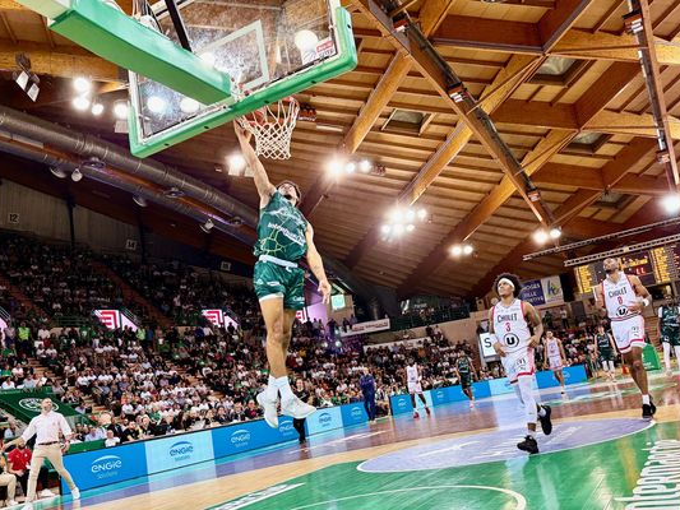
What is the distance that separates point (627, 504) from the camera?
3718 millimetres

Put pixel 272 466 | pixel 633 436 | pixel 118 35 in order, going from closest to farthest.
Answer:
pixel 118 35, pixel 633 436, pixel 272 466

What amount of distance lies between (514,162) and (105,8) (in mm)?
18492

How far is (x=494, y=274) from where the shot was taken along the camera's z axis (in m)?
34.4

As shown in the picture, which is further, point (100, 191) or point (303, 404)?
point (100, 191)

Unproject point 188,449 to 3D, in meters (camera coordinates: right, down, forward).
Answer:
(-3.60, 4.61, 14.73)

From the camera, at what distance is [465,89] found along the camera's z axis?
15.1m

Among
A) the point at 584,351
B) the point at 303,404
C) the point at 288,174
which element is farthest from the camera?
the point at 584,351

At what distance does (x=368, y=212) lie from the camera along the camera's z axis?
26107 mm

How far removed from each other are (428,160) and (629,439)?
15.6 meters

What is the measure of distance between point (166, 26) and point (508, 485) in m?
4.41

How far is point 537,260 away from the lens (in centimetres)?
3361

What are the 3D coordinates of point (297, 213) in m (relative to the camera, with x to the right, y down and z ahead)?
(-0.32, -0.31, 4.66)

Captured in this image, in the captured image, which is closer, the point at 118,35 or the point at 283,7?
the point at 118,35

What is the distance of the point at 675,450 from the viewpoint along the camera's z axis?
519 cm

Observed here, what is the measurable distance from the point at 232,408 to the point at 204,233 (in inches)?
685

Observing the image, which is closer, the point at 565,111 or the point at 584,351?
the point at 565,111

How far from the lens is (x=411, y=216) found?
937 inches

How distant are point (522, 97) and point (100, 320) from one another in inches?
722

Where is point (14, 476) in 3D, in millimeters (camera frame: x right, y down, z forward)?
(-6023, 4099, 11566)

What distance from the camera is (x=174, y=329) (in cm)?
2632

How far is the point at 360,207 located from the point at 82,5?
22.7m

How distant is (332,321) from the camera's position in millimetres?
35328
